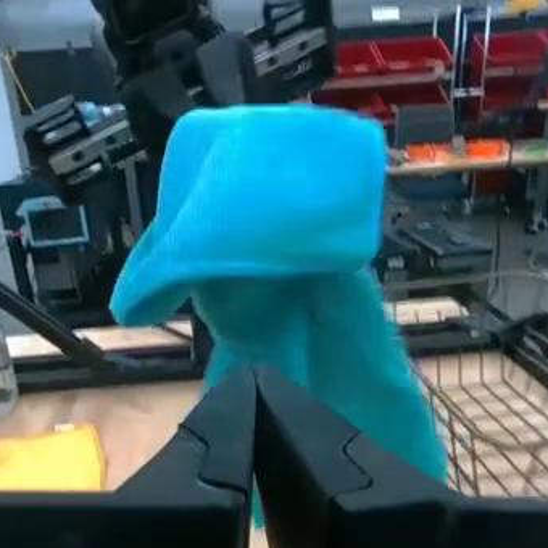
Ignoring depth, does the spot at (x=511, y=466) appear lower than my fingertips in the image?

yes

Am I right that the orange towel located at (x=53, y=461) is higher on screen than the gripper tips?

no

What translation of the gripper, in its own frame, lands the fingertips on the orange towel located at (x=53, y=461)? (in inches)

left by 5.9, down by 10.0, forward by 11.6

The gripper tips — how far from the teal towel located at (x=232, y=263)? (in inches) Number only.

1.3

